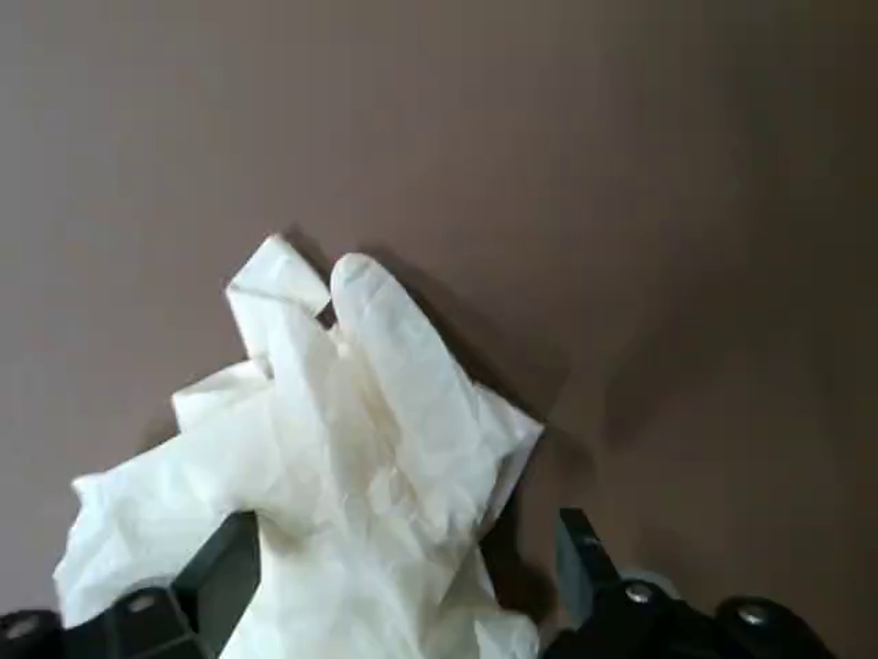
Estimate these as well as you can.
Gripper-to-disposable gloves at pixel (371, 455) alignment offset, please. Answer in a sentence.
The in-plane displacement between the gripper axis and the disposable gloves at pixel (371, 455) amounts to 1.2 cm left and 1.8 cm up.
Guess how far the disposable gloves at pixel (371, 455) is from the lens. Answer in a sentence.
The camera is separated from the disposable gloves at pixel (371, 455) by 15.7 cm.
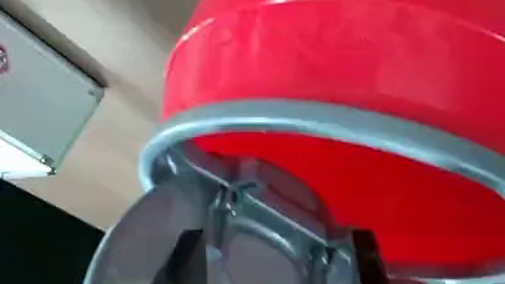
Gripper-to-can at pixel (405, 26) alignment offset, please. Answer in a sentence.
The in-plane displacement between the gripper axis and the can at pixel (405, 26) amounts to 3.5 cm right and 7.1 cm up.
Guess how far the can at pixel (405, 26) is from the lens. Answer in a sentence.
The camera is separated from the can at pixel (405, 26) by 12.7 cm.
